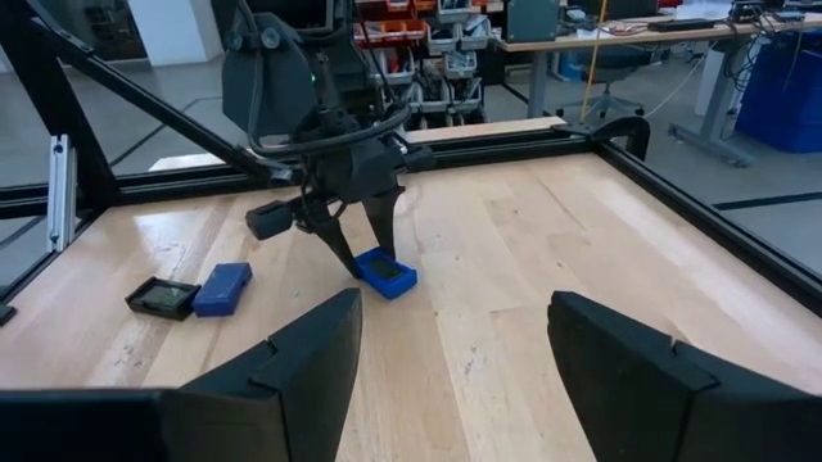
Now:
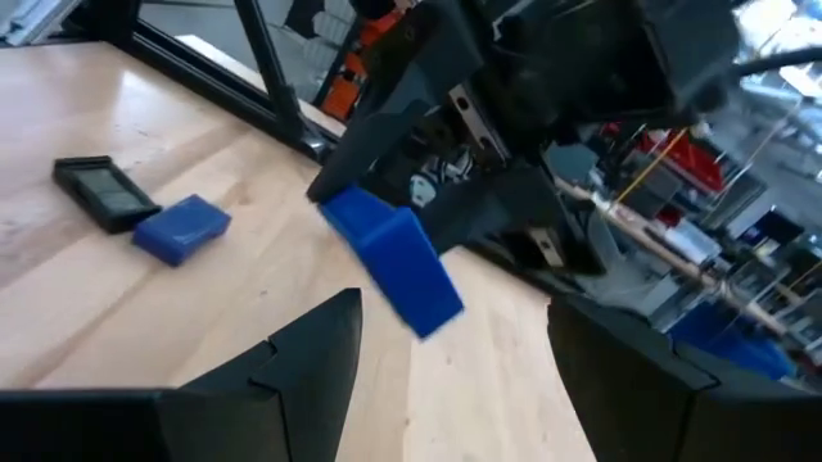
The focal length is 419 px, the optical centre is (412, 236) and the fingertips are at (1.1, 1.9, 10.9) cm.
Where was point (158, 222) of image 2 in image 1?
[202, 295]
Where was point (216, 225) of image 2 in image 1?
[240, 274]
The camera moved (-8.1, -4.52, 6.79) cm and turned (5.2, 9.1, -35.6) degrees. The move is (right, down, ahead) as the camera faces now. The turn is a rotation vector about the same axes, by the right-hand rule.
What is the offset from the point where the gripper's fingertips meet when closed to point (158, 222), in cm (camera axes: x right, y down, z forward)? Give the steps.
In image 1: (202, 295)
Lens distortion: small
Corrected for the turn = (202, 295) rotated by (-5.2, -9.1, 35.6) degrees = (108, 170)
Parallax in y = 170 − 222 = -52 px
Pixels from centre = 170 − 236 = -66 px
Depth = (focal length × move down − pixels from centre × move ahead) / parallax = (419 × (-4.52) − (-66) × 6.79) / (-52) = (-1893.88 − (-448.14)) / (-52) = -1445.74 / (-52) = 27.8 cm
Right of the camera ≈ -17.1 cm
Down from the camera ≈ -0.9 cm
From the fingertips = (right, down, depth) − fingertips = (-17.1, -0.9, 27.8) − (1.1, 1.9, 10.9) = (-18.2, -2.8, 16.9) cm
Would the fingertips close on that exact spot? no
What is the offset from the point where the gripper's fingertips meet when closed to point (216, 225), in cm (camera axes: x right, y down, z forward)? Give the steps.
In image 1: (240, 274)
Lens distortion: small
Corrected for the turn = (240, 274) rotated by (-5.2, -9.1, 35.6) degrees = (159, 177)
Parallax in x = 159 − 216 = -57 px
Pixels from centre = 159 − 412 = -253 px
Depth = (focal length × move right − pixels from centre × move ahead) / parallax = (419 × (-8.1) − (-253) × 6.79) / (-57) = (-3393.9 − (-1717.87)) / (-57) = -1676.03 / (-57) = 29.4 cm
Right of the camera = (x − centre x) × depth / focal length = (216 − 412) × 29.4 / 419 = -13.8 cm
Down from the camera = (y − centre y) × depth / focal length = (225 − 236) × 29.4 / 419 = -0.8 cm
From the fingertips = (right, down, depth) − fingertips = (-13.8, -0.8, 29.4) − (1.1, 1.9, 10.9) = (-14.9, -2.7, 18.5) cm
Would the fingertips close on that exact spot? no
